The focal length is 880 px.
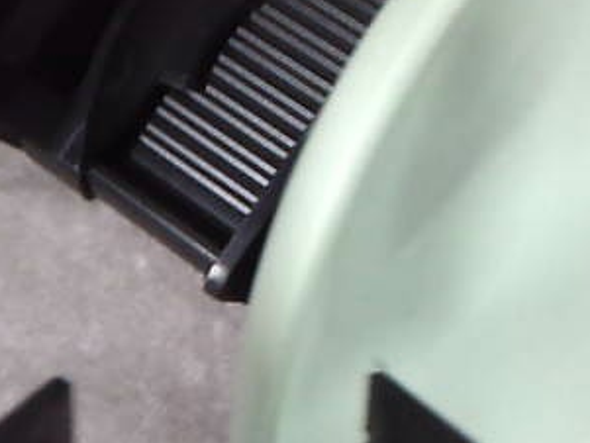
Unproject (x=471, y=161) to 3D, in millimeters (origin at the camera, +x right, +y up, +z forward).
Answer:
(27, 9, 140)

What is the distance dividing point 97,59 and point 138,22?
15 mm

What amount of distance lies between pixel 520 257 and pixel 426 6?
75 mm

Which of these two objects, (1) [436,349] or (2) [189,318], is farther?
(2) [189,318]

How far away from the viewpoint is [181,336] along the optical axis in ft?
0.853

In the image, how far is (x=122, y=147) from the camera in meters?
0.249

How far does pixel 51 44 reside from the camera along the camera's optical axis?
22.5 cm

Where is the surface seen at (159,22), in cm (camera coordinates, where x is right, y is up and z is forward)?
(-3.7, 5.5, 24.1)

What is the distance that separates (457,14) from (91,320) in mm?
192

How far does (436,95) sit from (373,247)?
0.023 m

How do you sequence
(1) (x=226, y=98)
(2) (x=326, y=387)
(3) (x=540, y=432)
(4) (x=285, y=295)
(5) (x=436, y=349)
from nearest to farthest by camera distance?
(4) (x=285, y=295) < (2) (x=326, y=387) < (5) (x=436, y=349) < (3) (x=540, y=432) < (1) (x=226, y=98)

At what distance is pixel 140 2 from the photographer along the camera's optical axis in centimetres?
23.9

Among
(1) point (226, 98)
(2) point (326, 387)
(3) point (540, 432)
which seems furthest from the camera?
(1) point (226, 98)

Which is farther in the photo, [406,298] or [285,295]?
[406,298]

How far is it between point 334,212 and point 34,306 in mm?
188

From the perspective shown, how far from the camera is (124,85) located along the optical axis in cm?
24.2

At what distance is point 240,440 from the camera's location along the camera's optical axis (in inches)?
4.39

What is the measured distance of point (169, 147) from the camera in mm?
251

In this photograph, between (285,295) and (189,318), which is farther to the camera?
(189,318)

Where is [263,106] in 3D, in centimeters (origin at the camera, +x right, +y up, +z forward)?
(-0.9, 3.3, 25.2)

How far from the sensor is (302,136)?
250 millimetres

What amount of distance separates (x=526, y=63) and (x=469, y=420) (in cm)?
7.0

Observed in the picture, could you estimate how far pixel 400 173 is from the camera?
126 millimetres
